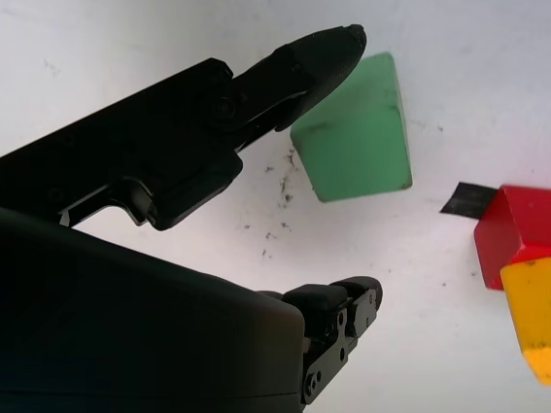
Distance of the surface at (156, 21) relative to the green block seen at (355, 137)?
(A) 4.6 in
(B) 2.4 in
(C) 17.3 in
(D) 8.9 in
(A)
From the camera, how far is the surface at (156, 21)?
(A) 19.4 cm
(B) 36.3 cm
(A)
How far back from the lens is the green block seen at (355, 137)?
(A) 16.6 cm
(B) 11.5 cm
(A)
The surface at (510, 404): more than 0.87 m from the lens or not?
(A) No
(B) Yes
(A)
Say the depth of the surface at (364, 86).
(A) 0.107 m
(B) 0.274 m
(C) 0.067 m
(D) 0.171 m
(D)
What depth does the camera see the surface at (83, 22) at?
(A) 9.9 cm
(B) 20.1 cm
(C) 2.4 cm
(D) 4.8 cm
(B)
